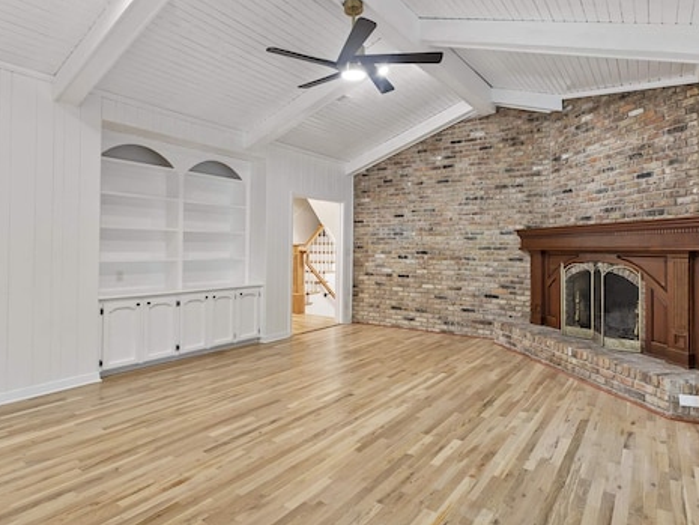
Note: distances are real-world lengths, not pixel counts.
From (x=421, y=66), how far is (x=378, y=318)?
4378 millimetres

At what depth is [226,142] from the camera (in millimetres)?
5612

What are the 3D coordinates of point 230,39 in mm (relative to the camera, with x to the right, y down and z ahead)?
(-1116, -2093, 4063)

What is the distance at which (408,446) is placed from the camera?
9.77 ft

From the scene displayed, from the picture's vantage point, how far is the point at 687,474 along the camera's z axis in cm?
260

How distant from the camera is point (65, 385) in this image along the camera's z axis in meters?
4.12

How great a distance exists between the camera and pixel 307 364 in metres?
5.06

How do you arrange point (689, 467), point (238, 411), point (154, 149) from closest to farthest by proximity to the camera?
point (689, 467) → point (238, 411) → point (154, 149)

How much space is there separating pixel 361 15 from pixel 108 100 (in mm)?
2660

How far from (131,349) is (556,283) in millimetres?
5084

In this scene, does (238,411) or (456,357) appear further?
(456,357)

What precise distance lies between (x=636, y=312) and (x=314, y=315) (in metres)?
5.88

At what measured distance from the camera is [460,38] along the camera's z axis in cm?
379

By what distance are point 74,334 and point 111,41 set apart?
2656 millimetres

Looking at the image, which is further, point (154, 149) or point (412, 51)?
point (154, 149)

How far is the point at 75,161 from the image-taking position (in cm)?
414

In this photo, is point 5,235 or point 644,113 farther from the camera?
point 644,113

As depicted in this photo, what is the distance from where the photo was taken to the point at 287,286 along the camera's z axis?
6.66 metres

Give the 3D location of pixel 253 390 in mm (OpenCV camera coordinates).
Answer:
(-889, 1176, 4112)

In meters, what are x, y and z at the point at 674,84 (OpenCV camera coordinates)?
(3.20, -1.75, 4.28)

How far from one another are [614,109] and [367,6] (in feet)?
10.6

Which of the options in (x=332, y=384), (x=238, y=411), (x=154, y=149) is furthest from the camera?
(x=154, y=149)

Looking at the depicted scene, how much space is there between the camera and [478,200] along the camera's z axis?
6667 millimetres
